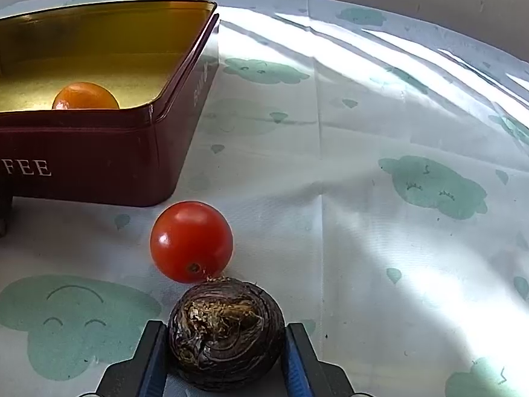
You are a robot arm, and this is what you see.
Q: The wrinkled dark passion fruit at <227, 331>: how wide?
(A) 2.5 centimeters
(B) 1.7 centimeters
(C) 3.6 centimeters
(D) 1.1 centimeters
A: (C)
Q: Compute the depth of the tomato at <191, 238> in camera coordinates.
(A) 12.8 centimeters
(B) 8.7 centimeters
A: (A)
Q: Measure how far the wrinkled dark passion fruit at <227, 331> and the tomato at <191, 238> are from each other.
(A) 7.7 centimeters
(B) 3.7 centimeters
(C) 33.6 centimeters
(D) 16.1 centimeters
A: (B)
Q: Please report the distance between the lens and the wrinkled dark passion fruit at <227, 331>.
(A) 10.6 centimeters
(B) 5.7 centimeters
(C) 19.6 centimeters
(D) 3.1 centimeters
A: (A)
